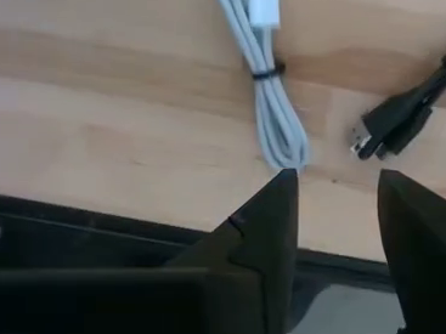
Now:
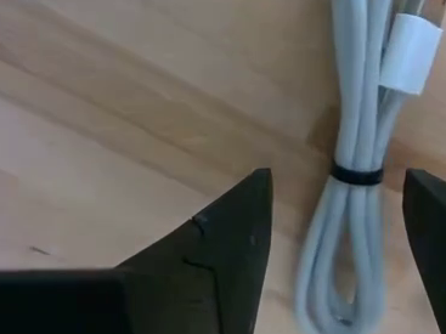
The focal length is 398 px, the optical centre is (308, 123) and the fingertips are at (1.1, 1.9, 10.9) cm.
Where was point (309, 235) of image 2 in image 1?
[256, 116]
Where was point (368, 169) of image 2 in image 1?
[265, 69]
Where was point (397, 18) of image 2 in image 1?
out of view
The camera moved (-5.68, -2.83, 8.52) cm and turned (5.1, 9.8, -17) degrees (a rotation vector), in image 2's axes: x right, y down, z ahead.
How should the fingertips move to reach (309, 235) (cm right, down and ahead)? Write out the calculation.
Same point in image 1: (256, 116)
Lens distortion: small
Without the rotation = (256, 116) rotated by (-5.1, -9.8, 17) degrees = (185, 126)
Disparity in x = 185 − 309 = -124 px
Pixels from centre = 185 − 308 = -123 px
Depth = (focal length × move right − pixels from centre × move ahead) / disparity = (398 × (-5.68) − (-123) × 8.52) / (-124) = (-2260.64 − (-1047.96)) / (-124) = -1212.68 / (-124) = 9.8 cm
Right of the camera = (x − centre x) × depth / focal length = (309 − 308) × 9.8 / 398 = 0.0 cm
Down from the camera = (y − centre y) × depth / focal length = (235 − 123) × 9.8 / 398 = 2.8 cm
Offset = (right, down, depth) − fingertips = (0.0, 2.8, 9.8) − (1.1, 1.9, 10.9) = (-1.1, 0.9, -1.1) cm
Would the fingertips close on that exact spot? yes
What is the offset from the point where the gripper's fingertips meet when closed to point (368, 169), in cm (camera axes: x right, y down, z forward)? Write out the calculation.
Same point in image 1: (265, 69)
Lens distortion: small
Without the rotation = (265, 69) rotated by (-5.1, -9.8, 17) degrees = (209, 83)
Disparity in x = 209 − 368 = -159 px
Pixels from centre = 209 − 308 = -99 px
Depth = (focal length × move right − pixels from centre × move ahead) / disparity = (398 × (-5.68) − (-99) × 8.52) / (-159) = (-2260.64 − (-843.48)) / (-159) = -1417.16 / (-159) = 8.9 cm
Right of the camera = (x − centre x) × depth / focal length = (368 − 308) × 8.9 / 398 = 1.3 cm
Down from the camera = (y − centre y) × depth / focal length = (169 − 123) × 8.9 / 398 = 1.0 cm
Offset = (right, down, depth) − fingertips = (1.3, 1.0, 8.9) − (1.1, 1.9, 10.9) = (0.2, -0.9, -2.0) cm
Would the fingertips close on that exact spot? maybe
